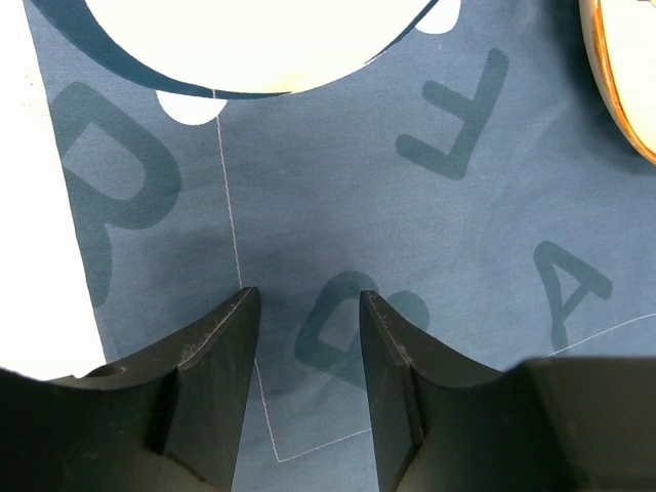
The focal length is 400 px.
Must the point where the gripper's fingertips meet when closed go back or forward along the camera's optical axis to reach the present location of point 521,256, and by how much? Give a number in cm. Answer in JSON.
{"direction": "forward", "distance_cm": 3.8}

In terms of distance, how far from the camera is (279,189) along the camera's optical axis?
141 mm

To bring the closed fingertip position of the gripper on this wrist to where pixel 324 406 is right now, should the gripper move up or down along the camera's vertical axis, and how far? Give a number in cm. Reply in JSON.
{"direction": "down", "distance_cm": 4.6}

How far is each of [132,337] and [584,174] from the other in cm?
21.1

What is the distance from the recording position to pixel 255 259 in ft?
0.472

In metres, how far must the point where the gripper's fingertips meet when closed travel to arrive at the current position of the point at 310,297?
0.004

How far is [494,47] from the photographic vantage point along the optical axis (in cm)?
16.3

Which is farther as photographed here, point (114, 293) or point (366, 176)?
point (366, 176)

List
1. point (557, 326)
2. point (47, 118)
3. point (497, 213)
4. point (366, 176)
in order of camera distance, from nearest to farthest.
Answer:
point (47, 118), point (366, 176), point (497, 213), point (557, 326)

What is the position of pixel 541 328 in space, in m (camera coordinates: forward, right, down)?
(0.200, 0.110, 0.038)

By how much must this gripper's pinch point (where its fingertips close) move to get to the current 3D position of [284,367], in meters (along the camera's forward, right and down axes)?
(0.006, -0.010, 0.028)

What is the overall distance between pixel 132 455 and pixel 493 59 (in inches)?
7.14

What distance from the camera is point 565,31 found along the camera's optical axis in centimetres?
17.4

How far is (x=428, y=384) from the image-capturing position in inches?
2.43

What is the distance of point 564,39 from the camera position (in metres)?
0.175

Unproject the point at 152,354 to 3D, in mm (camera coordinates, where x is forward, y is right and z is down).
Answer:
(86, -37, 22)

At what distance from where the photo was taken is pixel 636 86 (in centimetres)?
18.2

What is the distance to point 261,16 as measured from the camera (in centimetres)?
13.1

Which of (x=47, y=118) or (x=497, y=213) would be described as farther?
(x=497, y=213)

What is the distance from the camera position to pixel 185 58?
0.125 m

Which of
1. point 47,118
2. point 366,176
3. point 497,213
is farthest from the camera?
point 497,213

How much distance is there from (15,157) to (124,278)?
46 millimetres

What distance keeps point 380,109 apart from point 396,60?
1.9 centimetres

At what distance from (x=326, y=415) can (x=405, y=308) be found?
55 mm

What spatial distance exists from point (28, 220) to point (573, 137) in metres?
0.222

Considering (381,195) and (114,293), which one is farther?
(381,195)

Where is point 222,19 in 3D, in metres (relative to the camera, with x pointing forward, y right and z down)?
(0.127, -0.032, -0.075)
